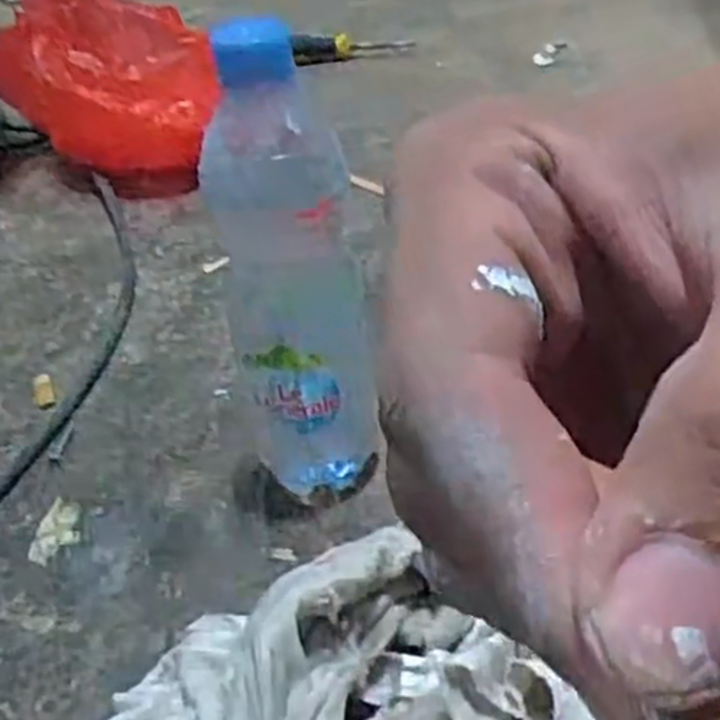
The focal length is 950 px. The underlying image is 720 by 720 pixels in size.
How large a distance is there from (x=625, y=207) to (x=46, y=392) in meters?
0.519

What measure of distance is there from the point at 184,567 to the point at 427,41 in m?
0.732

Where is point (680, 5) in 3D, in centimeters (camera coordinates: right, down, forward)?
(36.6, -40.5, 106.7)

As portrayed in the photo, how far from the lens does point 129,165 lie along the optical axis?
0.825 meters

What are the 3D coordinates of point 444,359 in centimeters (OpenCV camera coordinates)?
(1.0, 0.0, 11.1)

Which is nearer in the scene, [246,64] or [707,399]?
[707,399]

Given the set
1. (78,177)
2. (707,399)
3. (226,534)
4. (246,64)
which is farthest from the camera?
(78,177)

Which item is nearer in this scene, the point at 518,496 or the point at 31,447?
the point at 518,496

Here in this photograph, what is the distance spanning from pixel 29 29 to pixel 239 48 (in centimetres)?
50.3

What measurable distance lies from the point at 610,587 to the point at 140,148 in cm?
76.6

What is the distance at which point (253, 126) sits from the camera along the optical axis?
0.394m

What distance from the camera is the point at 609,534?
0.096 m

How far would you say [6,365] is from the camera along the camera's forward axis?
62.8 cm

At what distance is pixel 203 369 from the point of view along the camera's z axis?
1.963ft

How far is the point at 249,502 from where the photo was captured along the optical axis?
50.0cm

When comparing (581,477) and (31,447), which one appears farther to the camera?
(31,447)

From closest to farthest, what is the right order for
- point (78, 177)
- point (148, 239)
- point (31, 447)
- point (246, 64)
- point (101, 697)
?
point (246, 64) < point (101, 697) < point (31, 447) < point (148, 239) < point (78, 177)

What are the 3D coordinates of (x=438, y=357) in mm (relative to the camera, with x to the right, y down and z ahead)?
(9, 0, 111)

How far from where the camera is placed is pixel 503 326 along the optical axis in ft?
0.380

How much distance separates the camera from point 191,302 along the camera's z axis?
665 mm

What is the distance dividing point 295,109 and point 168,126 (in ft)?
1.357

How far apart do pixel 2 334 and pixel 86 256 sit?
0.108 meters

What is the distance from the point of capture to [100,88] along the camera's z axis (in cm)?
78.5
